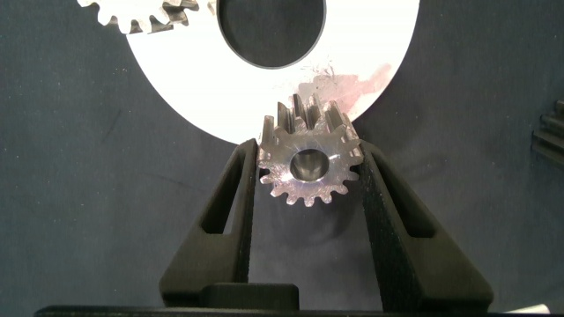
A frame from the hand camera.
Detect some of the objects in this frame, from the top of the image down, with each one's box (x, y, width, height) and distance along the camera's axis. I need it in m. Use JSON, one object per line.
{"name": "white object", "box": [128, 0, 291, 144], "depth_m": 0.143}
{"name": "black plastic part", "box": [531, 100, 33, 66], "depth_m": 0.170}
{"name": "black plastic part", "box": [160, 139, 97, 167], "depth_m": 0.070}
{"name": "black plastic part", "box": [360, 142, 134, 171], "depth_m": 0.069}

